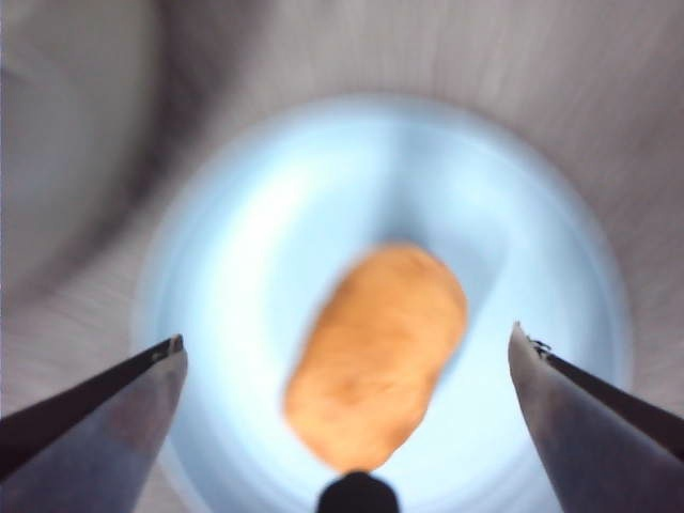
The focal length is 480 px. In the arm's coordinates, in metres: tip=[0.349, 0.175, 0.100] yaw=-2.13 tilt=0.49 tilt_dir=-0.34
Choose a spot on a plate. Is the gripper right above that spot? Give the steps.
Plate: at (336, 179)
Where the gripper would land: (360, 340)
Offset right in the picture: about -0.016 m
Offset up in the picture: about 0.068 m
Picture right, in the arm's axes = (cos(yaw), sin(yaw)) = (cos(-2.13), sin(-2.13)) = (-0.531, -0.848)
Picture up, in the arm's axes = (-sin(yaw), cos(yaw)) = (0.848, -0.531)
Move = offset right * picture right + offset up * picture up = -0.016 * (-0.531, -0.848) + 0.068 * (0.848, -0.531) = (0.066, -0.023) m
Target = tip + move = (0.349, 0.175) + (0.066, -0.023) = (0.415, 0.152) m
Length of the move = sqrt(0.066^2 + (-0.023)^2) = 0.070 m
Lined up (within 0.02 m)? 0.070 >= 0.02, so no
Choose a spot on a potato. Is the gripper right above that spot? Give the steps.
Potato: at (390, 326)
Where the gripper would land: (360, 340)
Offset right in the picture: about 0.010 m
Offset up in the picture: about 0.005 m
Picture right, in the arm's axes = (cos(yaw), sin(yaw)) = (cos(-2.13), sin(-2.13)) = (-0.531, -0.848)
Picture up, in the arm's axes = (-sin(yaw), cos(yaw)) = (0.848, -0.531)
Move = offset right * picture right + offset up * picture up = 0.010 * (-0.531, -0.848) + 0.005 * (0.848, -0.531) = (-0.001, -0.011) m
Target = tip + move = (0.349, 0.175) + (-0.001, -0.011) = (0.348, 0.164) m
Length of the move = sqrt((-0.001)^2 + (-0.011)^2) = 0.011 m
Lined up (within 0.02 m)? 0.011 < 0.02, so yes
